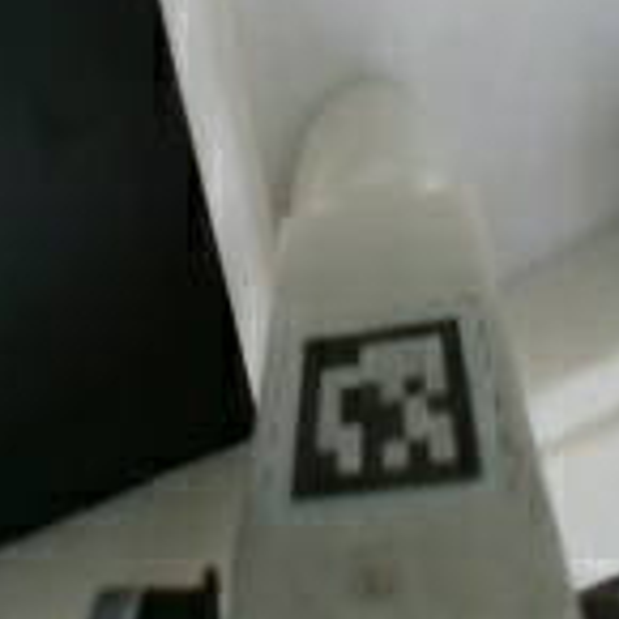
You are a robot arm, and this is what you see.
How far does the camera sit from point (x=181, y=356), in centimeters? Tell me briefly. From the viewpoint of this photo, point (x=181, y=356) is 15.3 centimeters away.
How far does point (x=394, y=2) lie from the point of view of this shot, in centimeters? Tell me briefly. Point (x=394, y=2) sits 13.4 centimeters from the camera.
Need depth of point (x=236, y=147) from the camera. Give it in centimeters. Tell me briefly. From the viewpoint of this photo, point (x=236, y=147) is 11.7 centimeters away.
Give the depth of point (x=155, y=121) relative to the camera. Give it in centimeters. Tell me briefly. Measured from the camera, point (x=155, y=121) is 13.9 centimeters away.
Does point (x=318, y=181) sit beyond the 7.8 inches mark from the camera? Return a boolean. false
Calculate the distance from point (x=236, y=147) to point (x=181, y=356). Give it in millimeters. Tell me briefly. A straight line from point (x=236, y=147) to point (x=181, y=356) would be 45 millimeters long.
